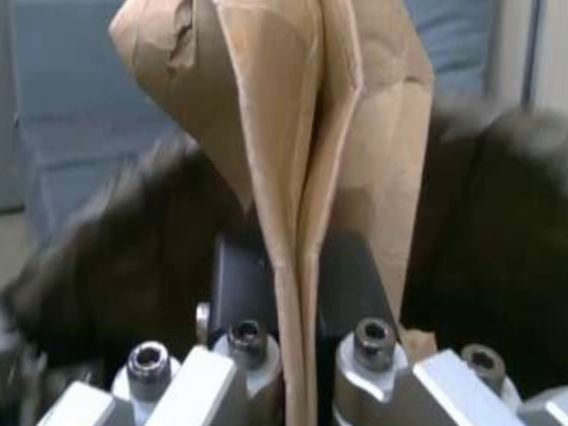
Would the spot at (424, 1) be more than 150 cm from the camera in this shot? No
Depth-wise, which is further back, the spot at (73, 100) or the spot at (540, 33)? The spot at (73, 100)
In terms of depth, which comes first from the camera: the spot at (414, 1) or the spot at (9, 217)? The spot at (414, 1)
